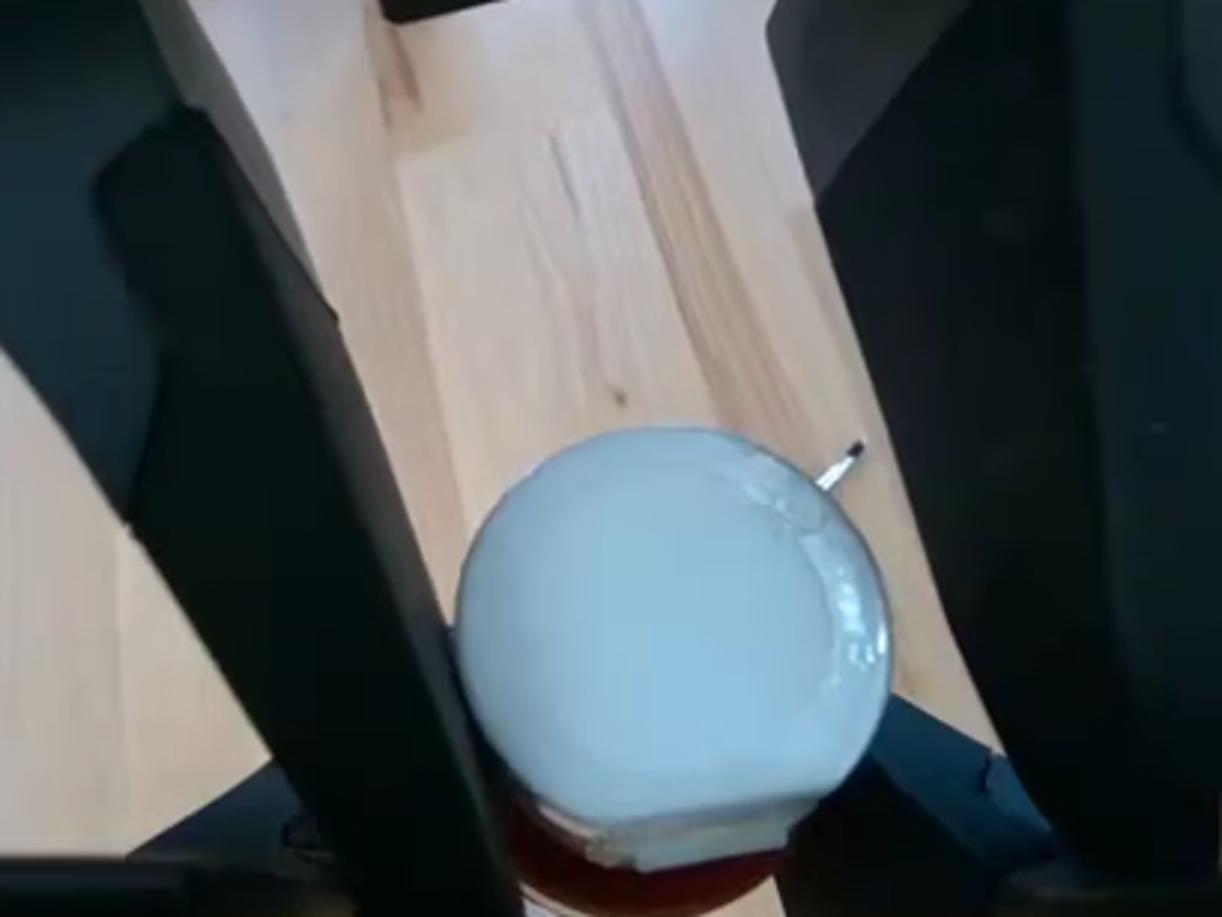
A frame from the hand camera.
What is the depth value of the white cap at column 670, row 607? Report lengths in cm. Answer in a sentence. The white cap at column 670, row 607 lies at roughly 6.0 centimeters from the camera.
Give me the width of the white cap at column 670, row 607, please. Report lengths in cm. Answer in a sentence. Edge to edge, the white cap at column 670, row 607 spans 2.7 centimeters.
